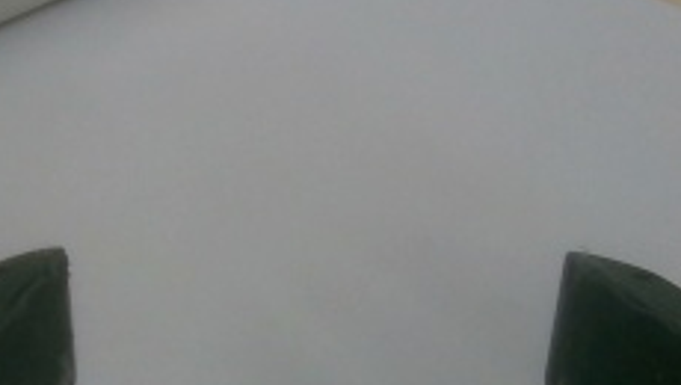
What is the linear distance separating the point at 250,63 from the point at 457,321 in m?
0.168

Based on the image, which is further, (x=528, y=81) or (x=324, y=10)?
(x=324, y=10)

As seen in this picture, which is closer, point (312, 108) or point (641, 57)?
point (312, 108)

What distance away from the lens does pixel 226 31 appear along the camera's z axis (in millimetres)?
340

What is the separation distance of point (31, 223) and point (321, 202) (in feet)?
0.383

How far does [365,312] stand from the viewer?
22.1 centimetres

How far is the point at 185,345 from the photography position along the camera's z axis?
0.210 meters

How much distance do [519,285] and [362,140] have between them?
0.301ft

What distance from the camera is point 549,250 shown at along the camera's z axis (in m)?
0.240

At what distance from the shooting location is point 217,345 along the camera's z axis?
0.692ft

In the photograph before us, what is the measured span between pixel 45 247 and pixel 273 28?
16.8 centimetres

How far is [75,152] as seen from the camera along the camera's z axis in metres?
0.274

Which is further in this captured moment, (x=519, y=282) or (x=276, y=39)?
(x=276, y=39)

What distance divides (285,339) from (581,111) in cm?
16.8

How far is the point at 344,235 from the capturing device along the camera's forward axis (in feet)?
0.803

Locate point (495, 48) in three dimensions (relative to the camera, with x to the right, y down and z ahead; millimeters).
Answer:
(73, -68, 328)

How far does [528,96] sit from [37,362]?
26.2 cm

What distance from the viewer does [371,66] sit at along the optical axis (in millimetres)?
318

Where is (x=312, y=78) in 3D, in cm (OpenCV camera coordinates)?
(-1.4, -5.4, 31.2)

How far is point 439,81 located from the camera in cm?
31.1

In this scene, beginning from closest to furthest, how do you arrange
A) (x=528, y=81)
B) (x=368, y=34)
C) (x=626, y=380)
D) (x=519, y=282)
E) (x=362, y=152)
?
(x=626, y=380)
(x=519, y=282)
(x=362, y=152)
(x=528, y=81)
(x=368, y=34)

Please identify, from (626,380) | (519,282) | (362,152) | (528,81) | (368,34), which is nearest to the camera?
(626,380)

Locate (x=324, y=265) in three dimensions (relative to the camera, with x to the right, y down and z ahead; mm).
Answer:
(-6, 27, 235)
